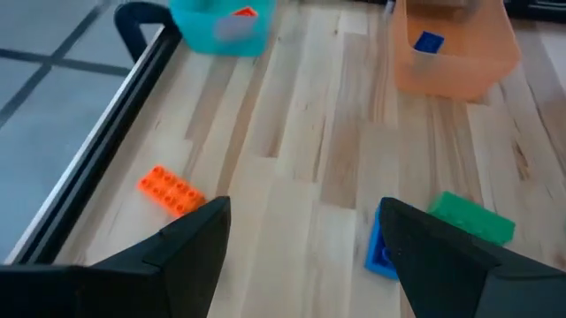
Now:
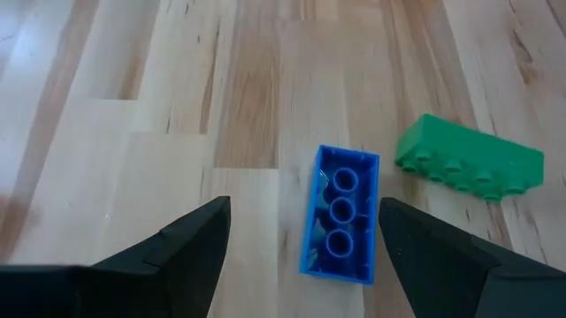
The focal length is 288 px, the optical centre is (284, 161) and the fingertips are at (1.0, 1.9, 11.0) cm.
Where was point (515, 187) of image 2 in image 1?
[495, 240]
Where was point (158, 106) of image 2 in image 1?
[289, 163]
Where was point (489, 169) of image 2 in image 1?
[481, 227]
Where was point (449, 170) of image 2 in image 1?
[458, 225]
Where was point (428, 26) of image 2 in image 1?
[456, 132]
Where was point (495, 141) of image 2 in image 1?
[486, 213]
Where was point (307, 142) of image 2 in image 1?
[373, 197]
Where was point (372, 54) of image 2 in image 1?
[417, 147]
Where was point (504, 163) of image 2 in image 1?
[490, 226]
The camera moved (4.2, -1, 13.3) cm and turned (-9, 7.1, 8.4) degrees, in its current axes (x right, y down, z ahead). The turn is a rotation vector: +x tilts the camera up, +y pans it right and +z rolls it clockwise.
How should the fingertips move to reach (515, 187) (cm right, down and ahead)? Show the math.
In image 1: (495, 240)
Lens distortion: small
Corrected for the turn = (495, 240) rotated by (9, -7.1, -8.4) degrees = (446, 163)
Parallax in x = 446 - 515 = -69 px
Pixels from centre = 446 - 284 = 162 px
Depth = (focal length * move right - pixels from centre * move ahead) / parallax = (288 * 4.2 - 162 * 13.3) / (-69) = (1209.6 - 2154.6) / (-69) = -945 / (-69) = 13.7 cm
Right of the camera ≈ 11.2 cm
Down from the camera ≈ 1.3 cm
From the fingertips = (right, down, depth) - fingertips = (11.2, 1.3, 13.7) - (1.0, 1.9, 11.0) = (10.2, -0.6, 2.7) cm
Is that point where the fingertips would close? no
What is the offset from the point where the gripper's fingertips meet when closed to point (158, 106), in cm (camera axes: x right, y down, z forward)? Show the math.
In image 1: (289, 163)
Lens distortion: small
Corrected for the turn = (289, 163) rotated by (9, -7.1, -8.4) degrees = (250, 119)
Parallax in x = 250 - 158 = 92 px
Pixels from centre = 250 - 284 = -34 px
Depth = (focal length * move right - pixels from centre * move ahead) / parallax = (288 * 4.2 - (-34) * 13.3) / 92 = (1209.6 - (-452.2)) / 92 = 1661.8 / 92 = 18.1 cm
Right of the camera = (x - centre x) * depth / focal length = (158 - 284) * 18.1 / 288 = -7.9 cm
Down from the camera = (y - centre y) * depth / focal length = (106 - 161) * 18.1 / 288 = -3.5 cm
From the fingertips = (right, down, depth) - fingertips = (-7.9, -3.5, 18.1) - (1.0, 1.9, 11.0) = (-8.9, -5.4, 7.1) cm
Is that point where the fingertips would close? no
